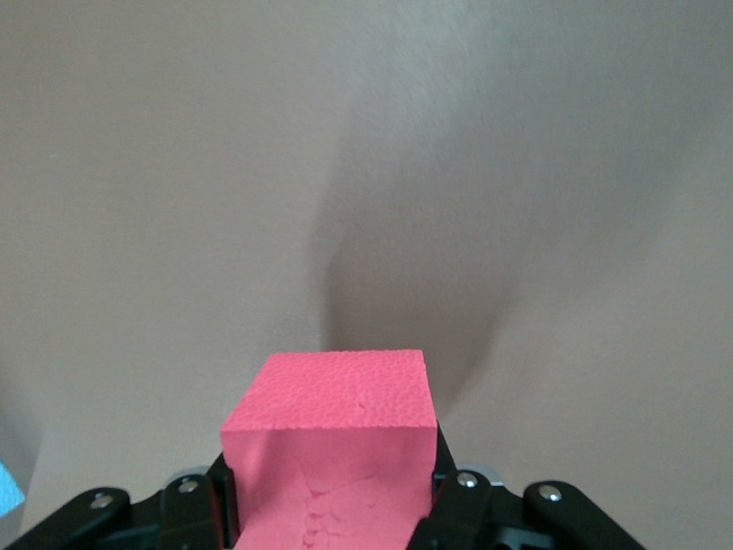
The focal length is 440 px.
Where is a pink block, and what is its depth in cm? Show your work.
Location: (329, 440)
Endpoints: (223, 450), (435, 450)
Size in the image = 435 - 223 = 212 px
Real size ≈ 5.6 cm
Depth = focal length · real size / size in the image = 440 · 5.6 / 212 = 11.6 cm
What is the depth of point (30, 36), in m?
0.211
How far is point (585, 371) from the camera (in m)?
0.200
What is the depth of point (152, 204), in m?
0.215
